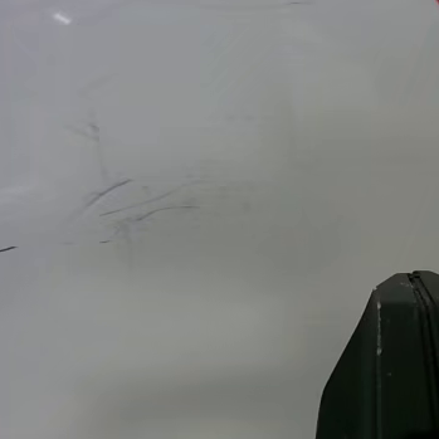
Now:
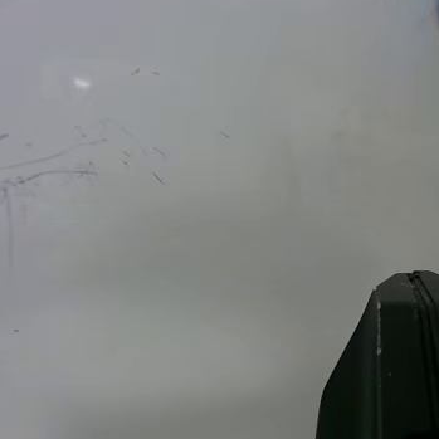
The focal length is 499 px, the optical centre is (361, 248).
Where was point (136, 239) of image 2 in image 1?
[220, 248]
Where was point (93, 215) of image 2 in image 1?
[183, 228]
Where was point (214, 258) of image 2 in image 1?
[286, 262]
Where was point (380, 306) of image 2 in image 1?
on the gripper
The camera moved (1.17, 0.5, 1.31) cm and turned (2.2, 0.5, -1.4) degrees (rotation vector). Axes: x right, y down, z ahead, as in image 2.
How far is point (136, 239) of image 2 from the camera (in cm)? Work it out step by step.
In image 1: (220, 248)
Lens distortion: small
With the camera's turn undone = (220, 248) rotated by (-2.2, -0.5, 1.4) degrees = (215, 264)
Shift in x = 215 − 136 = 79 px
Pixels from centre = 215 − 361 = -146 px
Depth = (focal length × move right − pixels from centre × move ahead) ÷ shift = (499 × 1.17 − (-146) × 1.31) ÷ 79 = (583.83 − (-191.26)) ÷ 79 = 775.09 ÷ 79 = 9.8 cm
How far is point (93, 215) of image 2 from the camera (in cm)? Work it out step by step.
In image 1: (183, 228)
Lens distortion: small
With the camera's turn undone = (183, 228) rotated by (-2.2, -0.5, 1.4) degrees = (179, 243)
Shift in x = 179 − 93 = 86 px
Pixels from centre = 179 − 361 = -182 px
Depth = (focal length × move right − pixels from centre × move ahead) ÷ shift = (499 × 1.17 − (-182) × 1.31) ÷ 86 = (583.83 − (-238.42)) ÷ 86 = 822.25 ÷ 86 = 9.6 cm
